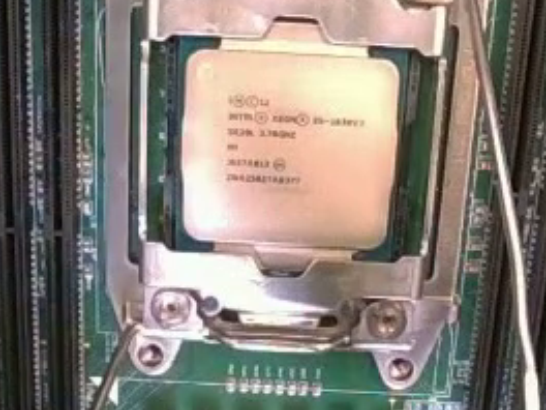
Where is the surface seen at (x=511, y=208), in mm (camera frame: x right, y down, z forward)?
(49, 1, 167)

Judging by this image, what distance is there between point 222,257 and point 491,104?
0.063 metres

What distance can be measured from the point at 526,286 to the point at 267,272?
0.181 feet

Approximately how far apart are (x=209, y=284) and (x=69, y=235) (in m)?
0.032

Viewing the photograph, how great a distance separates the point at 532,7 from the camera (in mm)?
165

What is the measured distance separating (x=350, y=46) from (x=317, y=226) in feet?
0.118

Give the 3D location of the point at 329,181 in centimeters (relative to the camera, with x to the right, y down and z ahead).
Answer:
(1.1, -0.4, 16.6)

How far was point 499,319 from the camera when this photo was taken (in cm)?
17.4

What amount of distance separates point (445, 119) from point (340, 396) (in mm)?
65

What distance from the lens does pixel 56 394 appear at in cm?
18.0

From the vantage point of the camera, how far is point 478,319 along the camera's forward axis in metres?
0.176

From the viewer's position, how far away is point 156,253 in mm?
169

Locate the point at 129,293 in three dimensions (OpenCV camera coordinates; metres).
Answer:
(-0.031, 0.019, 0.176)

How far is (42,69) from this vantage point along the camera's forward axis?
0.561 ft

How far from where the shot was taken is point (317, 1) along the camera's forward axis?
0.163 meters

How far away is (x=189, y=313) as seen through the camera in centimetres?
17.3

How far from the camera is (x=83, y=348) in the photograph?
0.595ft

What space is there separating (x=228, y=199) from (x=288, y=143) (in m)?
0.017
